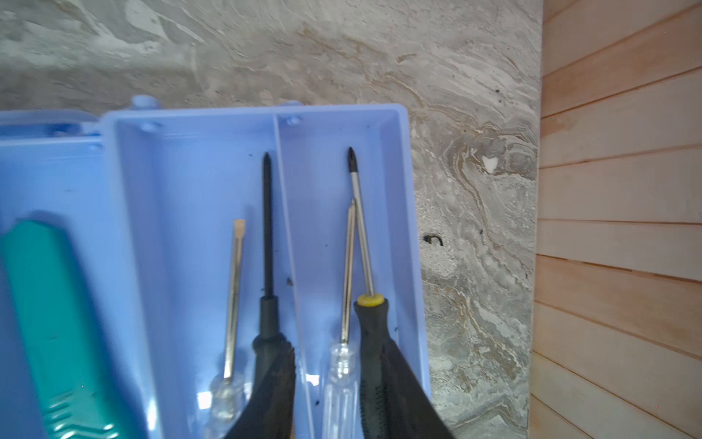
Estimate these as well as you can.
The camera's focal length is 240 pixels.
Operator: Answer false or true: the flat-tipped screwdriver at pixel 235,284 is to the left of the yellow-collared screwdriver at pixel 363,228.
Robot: true
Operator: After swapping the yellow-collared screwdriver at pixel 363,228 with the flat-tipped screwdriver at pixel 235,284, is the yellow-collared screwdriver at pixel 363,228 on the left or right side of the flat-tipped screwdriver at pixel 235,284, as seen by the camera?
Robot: left
